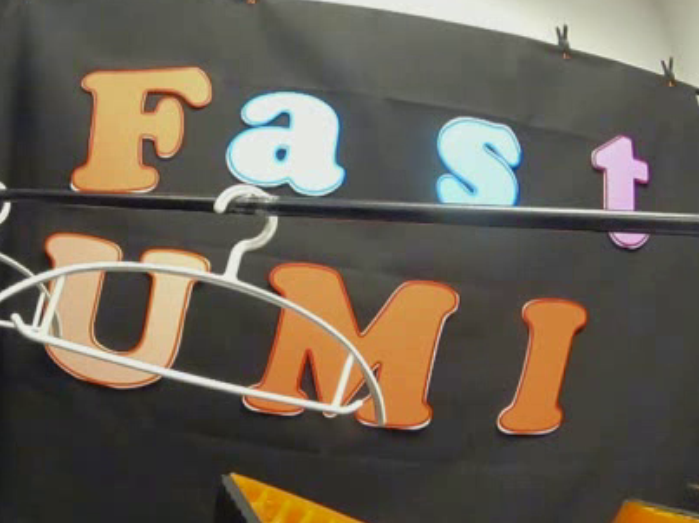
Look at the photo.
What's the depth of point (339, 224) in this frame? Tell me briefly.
The camera is 1.016 meters from point (339, 224).
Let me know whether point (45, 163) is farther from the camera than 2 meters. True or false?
False
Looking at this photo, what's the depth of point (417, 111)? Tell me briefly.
That's 1.078 meters.
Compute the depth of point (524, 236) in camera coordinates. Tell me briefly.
Approximately 1.020 meters.
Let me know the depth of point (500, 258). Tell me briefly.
Maybe 1.008 meters.
